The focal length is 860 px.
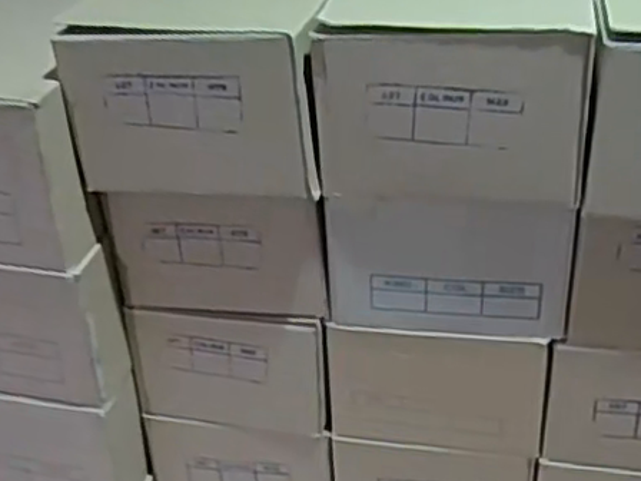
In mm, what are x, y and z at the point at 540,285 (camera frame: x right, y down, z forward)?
(128, 26, 508)

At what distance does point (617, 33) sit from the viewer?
417 mm

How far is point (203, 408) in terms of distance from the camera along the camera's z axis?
60.9 centimetres

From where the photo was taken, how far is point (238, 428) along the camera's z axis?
617 millimetres

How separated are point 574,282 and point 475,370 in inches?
3.59

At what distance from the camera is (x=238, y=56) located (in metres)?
0.445

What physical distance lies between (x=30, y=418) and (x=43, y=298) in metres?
0.113

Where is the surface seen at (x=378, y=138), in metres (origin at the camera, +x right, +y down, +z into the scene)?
(0.031, -0.055, 0.466)

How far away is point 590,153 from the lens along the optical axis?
1.469 feet

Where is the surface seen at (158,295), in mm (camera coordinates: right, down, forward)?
(-109, 37, 570)

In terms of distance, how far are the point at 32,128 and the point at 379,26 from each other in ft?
0.634

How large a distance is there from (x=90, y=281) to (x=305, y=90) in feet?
0.619

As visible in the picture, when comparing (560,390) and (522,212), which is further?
(560,390)

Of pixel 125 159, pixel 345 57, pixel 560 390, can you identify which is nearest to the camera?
pixel 345 57

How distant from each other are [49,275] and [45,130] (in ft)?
0.317

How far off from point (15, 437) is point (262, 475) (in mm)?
182

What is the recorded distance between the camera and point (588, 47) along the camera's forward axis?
0.418m

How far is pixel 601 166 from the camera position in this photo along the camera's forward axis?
1.478ft

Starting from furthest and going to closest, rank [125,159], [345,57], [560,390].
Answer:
[560,390], [125,159], [345,57]

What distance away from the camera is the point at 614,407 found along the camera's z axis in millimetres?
546

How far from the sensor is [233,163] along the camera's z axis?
18.91 inches

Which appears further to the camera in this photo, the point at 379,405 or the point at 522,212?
the point at 379,405
